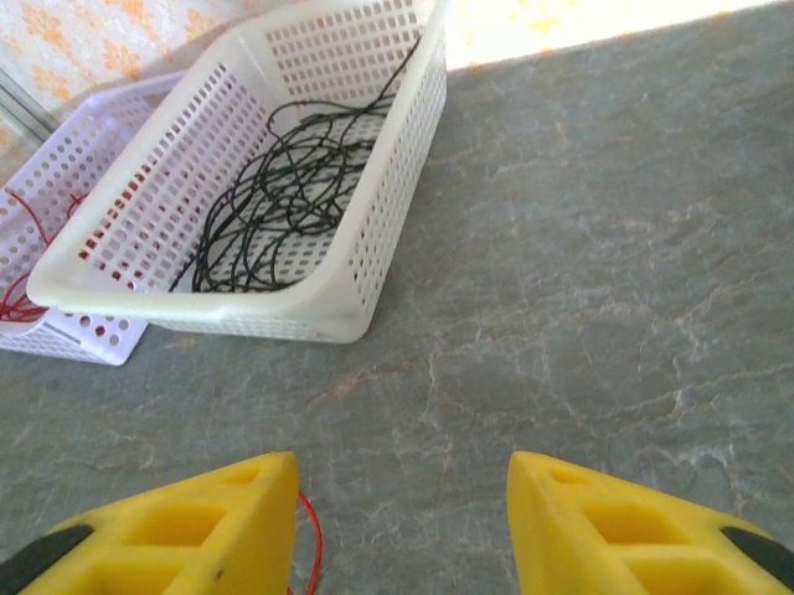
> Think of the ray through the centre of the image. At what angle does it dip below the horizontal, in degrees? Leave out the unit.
49
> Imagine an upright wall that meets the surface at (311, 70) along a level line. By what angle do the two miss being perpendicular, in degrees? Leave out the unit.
75
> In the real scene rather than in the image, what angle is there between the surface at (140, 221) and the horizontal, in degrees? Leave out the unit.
74
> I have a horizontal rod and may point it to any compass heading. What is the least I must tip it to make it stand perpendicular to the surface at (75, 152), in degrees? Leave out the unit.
5
